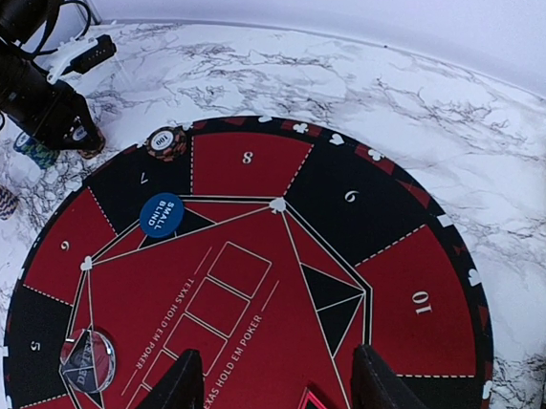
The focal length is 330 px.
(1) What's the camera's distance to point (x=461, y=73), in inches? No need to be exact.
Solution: ~14 inches
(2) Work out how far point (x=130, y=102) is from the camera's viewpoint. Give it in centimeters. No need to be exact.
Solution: ~41 centimeters
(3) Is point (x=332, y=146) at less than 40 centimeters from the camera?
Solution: yes
